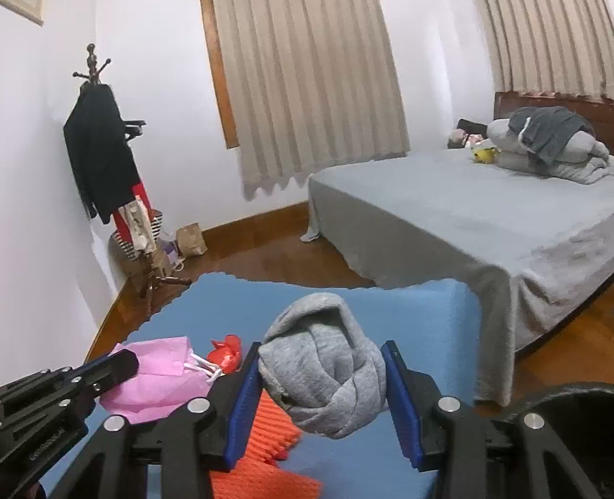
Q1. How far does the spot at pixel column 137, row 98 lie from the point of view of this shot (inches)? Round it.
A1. 77 in or so.

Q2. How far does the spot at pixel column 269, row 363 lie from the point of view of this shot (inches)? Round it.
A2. 4 in or so.

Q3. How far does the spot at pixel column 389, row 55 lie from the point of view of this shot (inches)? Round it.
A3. 91 in or so.

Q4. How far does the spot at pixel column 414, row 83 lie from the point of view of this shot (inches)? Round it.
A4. 101 in or so.

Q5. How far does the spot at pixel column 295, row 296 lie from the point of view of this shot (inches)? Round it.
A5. 22 in or so.

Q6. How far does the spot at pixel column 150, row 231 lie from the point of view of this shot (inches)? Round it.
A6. 65 in or so.

